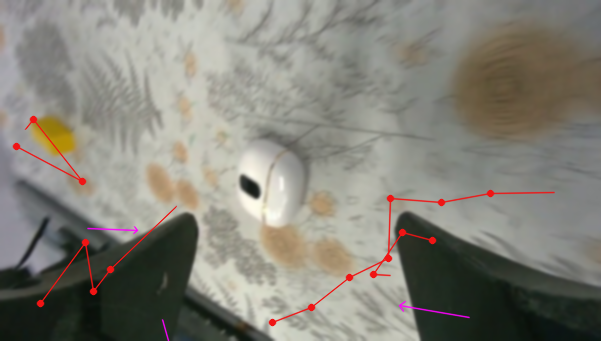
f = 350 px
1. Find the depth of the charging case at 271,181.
about 207 mm
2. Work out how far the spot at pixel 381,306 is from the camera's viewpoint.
about 218 mm
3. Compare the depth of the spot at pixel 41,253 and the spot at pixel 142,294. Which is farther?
the spot at pixel 41,253
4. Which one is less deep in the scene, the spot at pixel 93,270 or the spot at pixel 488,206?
the spot at pixel 93,270
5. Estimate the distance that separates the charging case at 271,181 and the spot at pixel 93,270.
about 128 mm
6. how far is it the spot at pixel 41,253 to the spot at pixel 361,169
about 691 mm
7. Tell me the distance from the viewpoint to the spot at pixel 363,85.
about 175 mm
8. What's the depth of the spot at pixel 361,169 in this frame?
about 193 mm
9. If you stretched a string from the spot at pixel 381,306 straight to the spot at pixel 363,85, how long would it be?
about 136 mm
